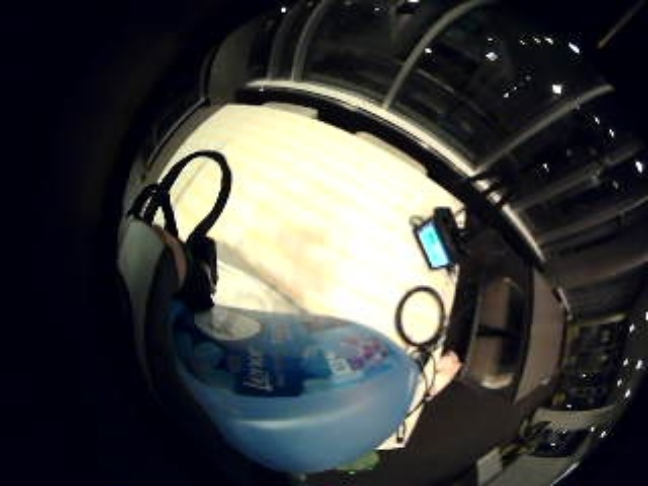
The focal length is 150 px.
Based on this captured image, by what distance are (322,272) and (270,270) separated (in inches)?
4.63

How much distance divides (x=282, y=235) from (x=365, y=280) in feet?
0.713

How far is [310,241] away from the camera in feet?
1.113

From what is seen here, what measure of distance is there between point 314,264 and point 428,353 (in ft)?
1.225

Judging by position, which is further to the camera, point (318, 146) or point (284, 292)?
point (318, 146)

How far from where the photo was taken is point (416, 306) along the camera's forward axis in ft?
1.216

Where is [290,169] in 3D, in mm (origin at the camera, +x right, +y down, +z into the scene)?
(-199, -221, 370)

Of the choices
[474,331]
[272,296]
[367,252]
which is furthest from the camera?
[474,331]

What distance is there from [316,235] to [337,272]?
0.315ft

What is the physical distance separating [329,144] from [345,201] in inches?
9.05

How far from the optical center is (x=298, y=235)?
33.5 cm

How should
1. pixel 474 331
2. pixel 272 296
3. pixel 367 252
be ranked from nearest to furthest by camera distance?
pixel 272 296
pixel 367 252
pixel 474 331

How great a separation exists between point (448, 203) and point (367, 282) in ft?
1.372

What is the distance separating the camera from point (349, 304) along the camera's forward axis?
33.0 cm

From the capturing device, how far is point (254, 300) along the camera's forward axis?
0.876 feet

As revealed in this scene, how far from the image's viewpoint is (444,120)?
0.931 m

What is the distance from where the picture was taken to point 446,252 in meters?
0.337

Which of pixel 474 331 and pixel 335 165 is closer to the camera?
pixel 335 165

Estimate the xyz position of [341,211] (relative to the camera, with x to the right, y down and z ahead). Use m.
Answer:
(-0.053, -0.093, 0.378)

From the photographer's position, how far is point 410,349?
341 mm

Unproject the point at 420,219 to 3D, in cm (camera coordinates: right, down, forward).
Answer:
(17.1, -8.5, 43.4)

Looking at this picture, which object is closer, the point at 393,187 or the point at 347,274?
the point at 347,274

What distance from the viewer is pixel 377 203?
1.357 feet
